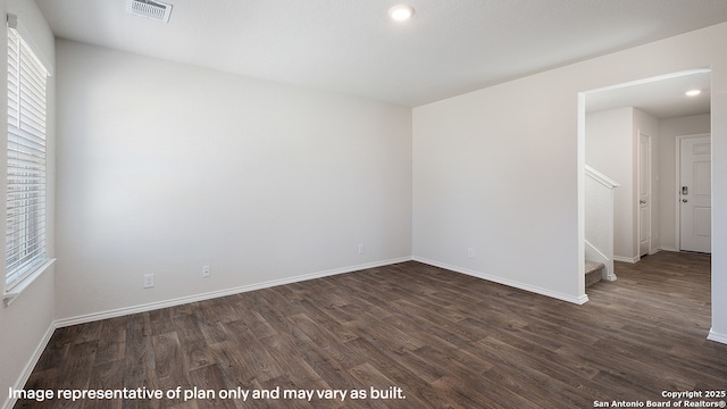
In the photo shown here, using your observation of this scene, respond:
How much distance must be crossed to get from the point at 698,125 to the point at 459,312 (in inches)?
236

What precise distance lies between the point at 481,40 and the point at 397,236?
10.3 ft

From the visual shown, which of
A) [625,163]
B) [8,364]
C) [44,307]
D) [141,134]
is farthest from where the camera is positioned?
[625,163]

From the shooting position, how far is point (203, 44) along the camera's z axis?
2.98 m

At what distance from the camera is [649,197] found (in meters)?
5.87

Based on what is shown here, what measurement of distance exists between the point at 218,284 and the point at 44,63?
2.41 meters

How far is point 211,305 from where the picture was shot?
3426 mm

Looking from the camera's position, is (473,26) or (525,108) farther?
(525,108)

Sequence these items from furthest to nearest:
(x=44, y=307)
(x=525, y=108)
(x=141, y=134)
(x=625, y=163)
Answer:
(x=625, y=163) → (x=525, y=108) → (x=141, y=134) → (x=44, y=307)

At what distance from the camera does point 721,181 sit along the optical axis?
2.55 metres

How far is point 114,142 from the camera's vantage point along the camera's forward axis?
307cm

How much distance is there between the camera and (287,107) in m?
4.10

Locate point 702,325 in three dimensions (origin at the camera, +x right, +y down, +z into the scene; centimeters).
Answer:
(293, 105, 286)

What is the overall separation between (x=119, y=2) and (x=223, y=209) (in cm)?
200

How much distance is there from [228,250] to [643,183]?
6720 millimetres

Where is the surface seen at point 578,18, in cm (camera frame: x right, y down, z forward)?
(162, -140, 248)

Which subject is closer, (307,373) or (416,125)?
(307,373)

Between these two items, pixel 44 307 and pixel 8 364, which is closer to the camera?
pixel 8 364

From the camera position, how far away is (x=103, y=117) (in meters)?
3.02

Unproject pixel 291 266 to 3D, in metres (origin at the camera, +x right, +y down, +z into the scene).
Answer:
(-0.92, 0.79, 4.21)

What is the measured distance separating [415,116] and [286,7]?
3.30m

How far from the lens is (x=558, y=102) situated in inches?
139

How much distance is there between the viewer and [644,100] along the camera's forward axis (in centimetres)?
486
